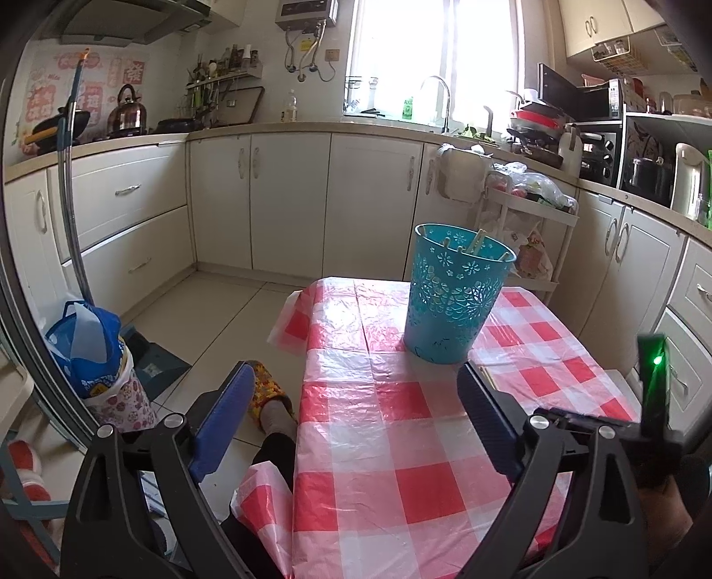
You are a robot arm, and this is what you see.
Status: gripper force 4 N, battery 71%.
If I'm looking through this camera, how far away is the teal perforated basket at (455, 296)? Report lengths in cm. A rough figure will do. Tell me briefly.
Approximately 30 cm.
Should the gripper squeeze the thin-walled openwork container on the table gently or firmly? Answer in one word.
Gently
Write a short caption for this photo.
A gripper's view of a covered table in a kitchen with pale cabinets.
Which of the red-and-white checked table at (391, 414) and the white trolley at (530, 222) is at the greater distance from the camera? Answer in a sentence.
The white trolley is the farther one.
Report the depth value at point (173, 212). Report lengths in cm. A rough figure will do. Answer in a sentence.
I'd say 110 cm.
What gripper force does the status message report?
The reported gripper force is 4 N.
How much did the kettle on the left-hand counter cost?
I can't tell the kettle's price from the photo.
